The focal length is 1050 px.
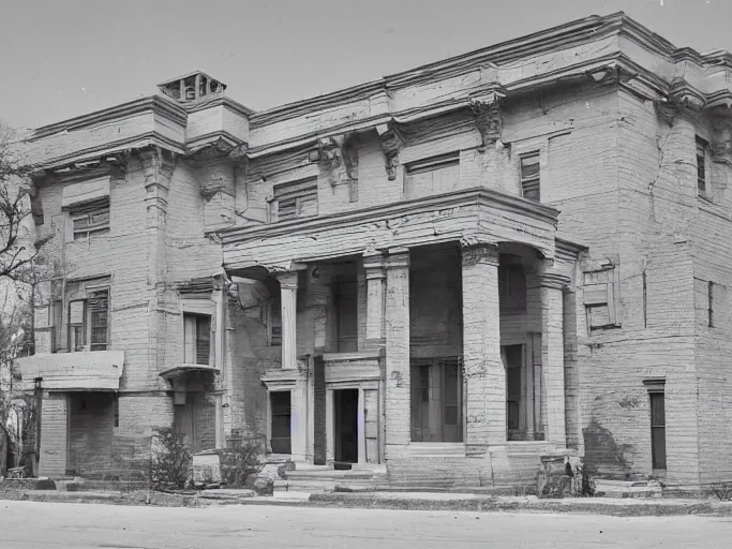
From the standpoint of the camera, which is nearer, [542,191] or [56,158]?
[542,191]

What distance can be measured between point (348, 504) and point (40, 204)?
1938 centimetres

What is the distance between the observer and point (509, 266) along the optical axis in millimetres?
27156

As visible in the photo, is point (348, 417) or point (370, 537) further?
point (348, 417)

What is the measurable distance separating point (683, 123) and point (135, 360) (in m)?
17.0

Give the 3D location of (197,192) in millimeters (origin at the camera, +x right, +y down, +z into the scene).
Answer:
(-5327, -2598, 33537)

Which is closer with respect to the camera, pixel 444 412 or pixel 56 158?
pixel 444 412

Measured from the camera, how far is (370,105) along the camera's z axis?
30.0 metres

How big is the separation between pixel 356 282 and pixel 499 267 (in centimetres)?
423

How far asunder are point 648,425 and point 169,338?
14.6m

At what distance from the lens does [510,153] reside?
27810 mm

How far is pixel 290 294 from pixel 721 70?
12.7 meters

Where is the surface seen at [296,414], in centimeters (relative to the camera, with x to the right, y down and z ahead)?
(-179, 360, 2719)

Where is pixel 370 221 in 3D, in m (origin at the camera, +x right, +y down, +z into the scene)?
(0.10, -1.26, 25.04)

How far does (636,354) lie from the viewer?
2525cm

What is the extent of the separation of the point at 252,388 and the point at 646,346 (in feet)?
39.6

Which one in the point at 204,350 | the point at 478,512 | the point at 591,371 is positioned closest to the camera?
the point at 478,512

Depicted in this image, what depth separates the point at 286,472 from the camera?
1011 inches

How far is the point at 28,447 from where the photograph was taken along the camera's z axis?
116ft

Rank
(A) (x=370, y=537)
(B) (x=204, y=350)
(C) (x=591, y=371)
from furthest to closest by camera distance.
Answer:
(B) (x=204, y=350)
(C) (x=591, y=371)
(A) (x=370, y=537)

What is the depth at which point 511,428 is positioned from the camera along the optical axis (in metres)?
26.9

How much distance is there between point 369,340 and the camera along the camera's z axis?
2555 cm

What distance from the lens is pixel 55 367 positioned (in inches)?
1286
